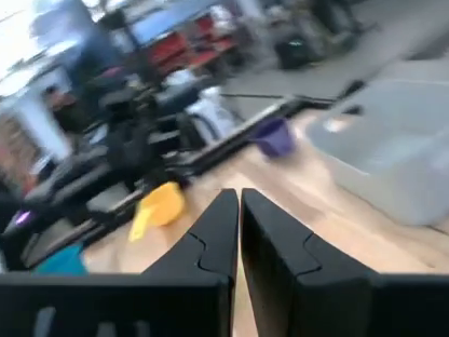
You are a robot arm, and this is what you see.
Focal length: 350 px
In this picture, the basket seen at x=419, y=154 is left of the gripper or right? right
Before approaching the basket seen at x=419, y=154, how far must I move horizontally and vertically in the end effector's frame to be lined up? right 17.0 centimeters, down 5.7 centimeters
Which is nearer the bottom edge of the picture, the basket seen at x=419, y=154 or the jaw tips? the jaw tips
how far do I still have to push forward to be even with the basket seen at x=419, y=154 approximately 18.2 centimeters
